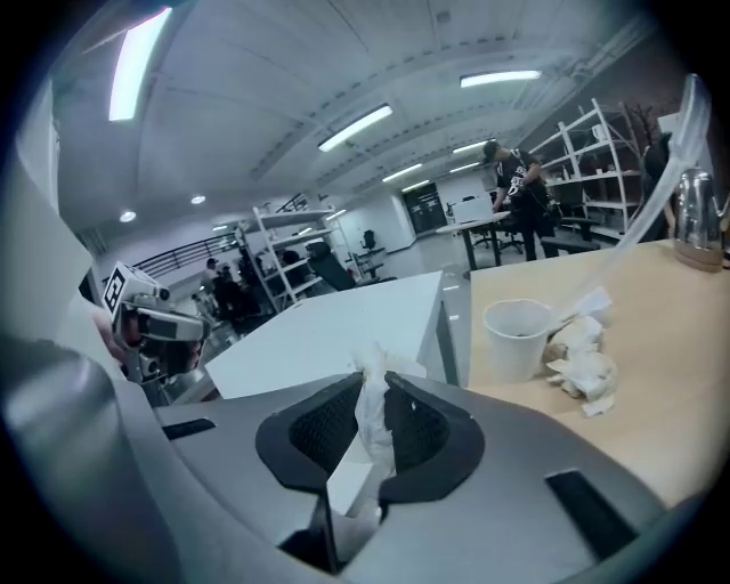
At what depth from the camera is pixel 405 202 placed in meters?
5.310

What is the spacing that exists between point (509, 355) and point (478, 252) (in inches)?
142.94

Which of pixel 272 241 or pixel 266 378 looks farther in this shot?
pixel 272 241

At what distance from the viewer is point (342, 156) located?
10.740 ft

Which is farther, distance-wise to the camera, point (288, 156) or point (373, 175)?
point (373, 175)

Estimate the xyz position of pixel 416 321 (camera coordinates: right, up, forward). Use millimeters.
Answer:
(88, -62, 338)

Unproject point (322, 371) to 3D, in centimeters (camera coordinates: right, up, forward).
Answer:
(-9.3, -14.8, 29.2)

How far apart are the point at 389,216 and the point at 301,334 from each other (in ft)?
17.742

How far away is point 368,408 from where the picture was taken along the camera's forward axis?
9.4cm

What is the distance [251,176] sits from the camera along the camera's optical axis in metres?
2.498

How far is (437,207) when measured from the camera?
504.5 cm

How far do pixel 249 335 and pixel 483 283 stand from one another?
3.034ft

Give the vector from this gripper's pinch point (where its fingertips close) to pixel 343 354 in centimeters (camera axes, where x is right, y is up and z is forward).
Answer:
(-5.0, -7.2, 21.7)

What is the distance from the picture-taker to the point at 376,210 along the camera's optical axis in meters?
5.295

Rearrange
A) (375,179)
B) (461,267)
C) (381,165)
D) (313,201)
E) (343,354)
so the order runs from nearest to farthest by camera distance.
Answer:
(343,354) → (461,267) → (313,201) → (381,165) → (375,179)

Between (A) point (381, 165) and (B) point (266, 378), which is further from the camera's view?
(A) point (381, 165)

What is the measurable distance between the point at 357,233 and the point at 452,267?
12.428 feet

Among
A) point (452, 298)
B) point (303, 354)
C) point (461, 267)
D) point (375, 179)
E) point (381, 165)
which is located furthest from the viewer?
point (375, 179)

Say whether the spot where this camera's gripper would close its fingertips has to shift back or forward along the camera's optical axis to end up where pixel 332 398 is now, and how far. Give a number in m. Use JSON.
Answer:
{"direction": "back", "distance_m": 0.028}

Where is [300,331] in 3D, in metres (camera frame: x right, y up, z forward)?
(-0.230, -0.131, 0.518)

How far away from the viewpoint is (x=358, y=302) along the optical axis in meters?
0.567

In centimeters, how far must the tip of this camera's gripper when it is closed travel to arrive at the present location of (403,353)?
17.5

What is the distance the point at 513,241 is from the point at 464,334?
2.237m

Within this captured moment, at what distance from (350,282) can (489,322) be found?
166.1 centimetres

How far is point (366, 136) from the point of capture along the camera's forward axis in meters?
2.726

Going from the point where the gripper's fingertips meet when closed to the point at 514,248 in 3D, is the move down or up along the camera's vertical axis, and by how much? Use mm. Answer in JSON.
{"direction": "up", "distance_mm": 807}

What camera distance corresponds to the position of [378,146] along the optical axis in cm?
322.0
